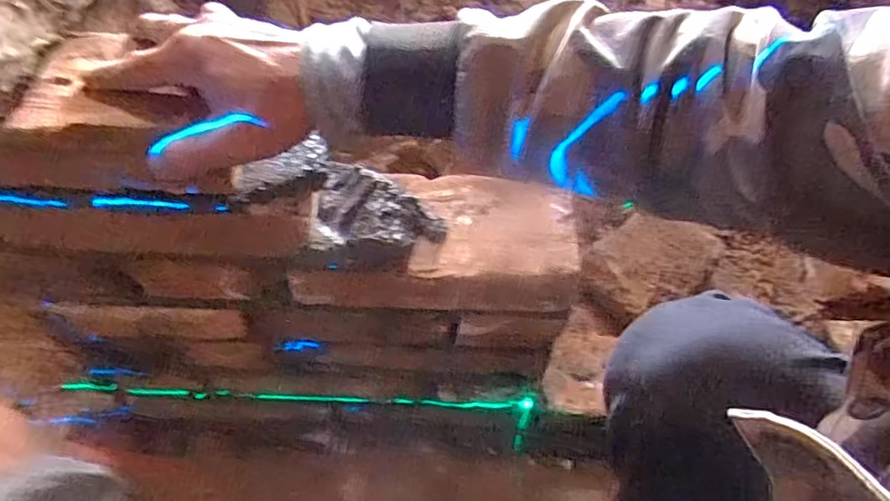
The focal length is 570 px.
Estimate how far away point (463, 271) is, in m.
0.459
